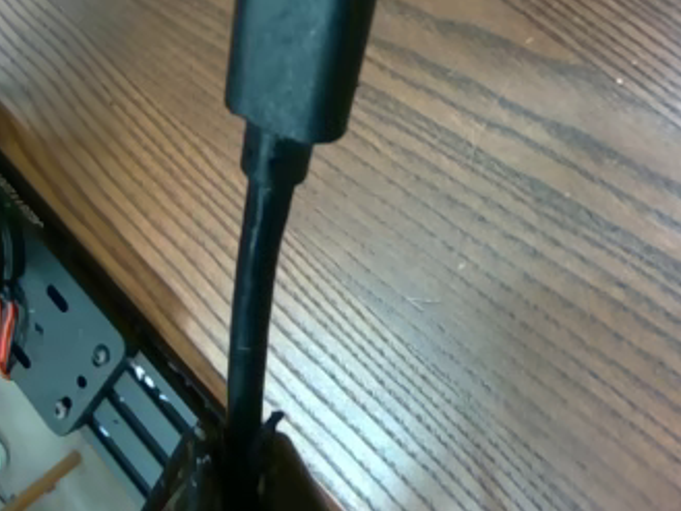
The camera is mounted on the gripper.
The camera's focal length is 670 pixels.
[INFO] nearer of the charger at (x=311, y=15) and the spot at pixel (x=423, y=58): the charger at (x=311, y=15)
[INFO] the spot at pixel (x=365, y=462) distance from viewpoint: 28.7 cm
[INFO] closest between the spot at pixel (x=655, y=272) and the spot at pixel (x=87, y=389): the spot at pixel (x=655, y=272)
